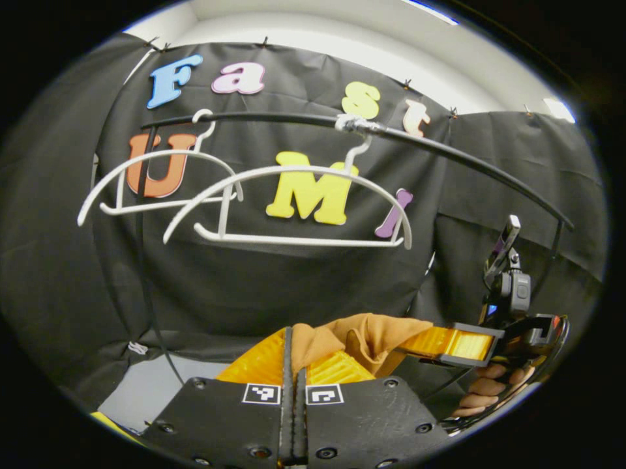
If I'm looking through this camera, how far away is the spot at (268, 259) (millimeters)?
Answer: 778
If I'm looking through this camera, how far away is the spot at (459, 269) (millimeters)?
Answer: 743
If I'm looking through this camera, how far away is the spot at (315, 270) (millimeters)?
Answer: 844
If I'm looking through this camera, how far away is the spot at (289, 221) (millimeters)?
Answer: 768
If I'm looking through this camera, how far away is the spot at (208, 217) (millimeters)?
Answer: 682
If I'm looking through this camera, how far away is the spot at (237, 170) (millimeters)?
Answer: 671
